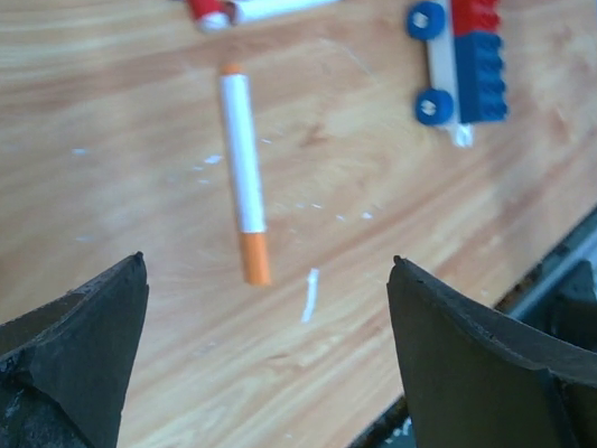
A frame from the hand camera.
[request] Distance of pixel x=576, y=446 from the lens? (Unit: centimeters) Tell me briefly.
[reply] Along the camera's viewing axis, pixel x=576, y=446 is 6.2 cm out.
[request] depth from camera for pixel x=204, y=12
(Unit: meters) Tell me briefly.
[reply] Pixel x=204, y=12 appears at a camera distance of 0.243 m.
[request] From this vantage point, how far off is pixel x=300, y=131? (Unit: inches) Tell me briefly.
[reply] From the lens, pixel x=300, y=131 is about 11.8 in away.
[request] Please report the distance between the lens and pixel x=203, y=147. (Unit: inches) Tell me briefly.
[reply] Relative to the camera, pixel x=203, y=147 sits at a depth of 10.1 in.
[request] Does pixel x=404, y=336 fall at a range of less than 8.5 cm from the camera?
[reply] No
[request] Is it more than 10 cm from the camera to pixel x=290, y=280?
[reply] Yes
